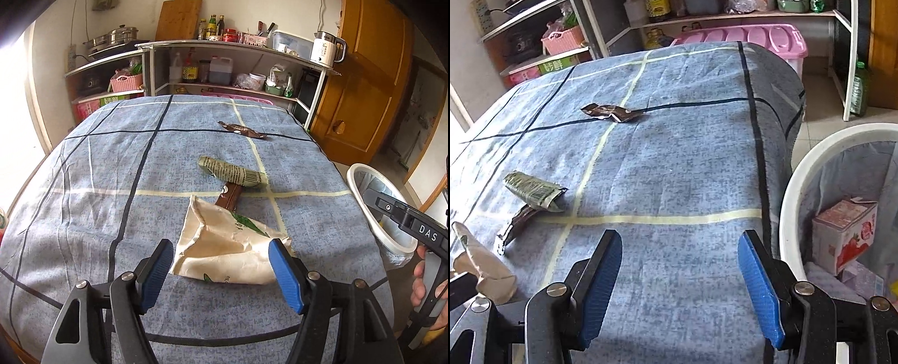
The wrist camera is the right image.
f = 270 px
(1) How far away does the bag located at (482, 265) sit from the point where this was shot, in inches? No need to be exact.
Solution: 6 inches.
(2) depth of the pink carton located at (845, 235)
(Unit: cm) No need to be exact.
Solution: 20 centimetres.
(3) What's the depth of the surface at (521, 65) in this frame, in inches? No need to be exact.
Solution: 47 inches.
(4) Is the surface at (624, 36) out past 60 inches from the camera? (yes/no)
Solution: No.
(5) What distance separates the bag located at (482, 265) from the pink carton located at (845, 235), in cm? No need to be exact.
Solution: 29 centimetres.
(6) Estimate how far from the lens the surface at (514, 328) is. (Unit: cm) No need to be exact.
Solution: 6 centimetres.
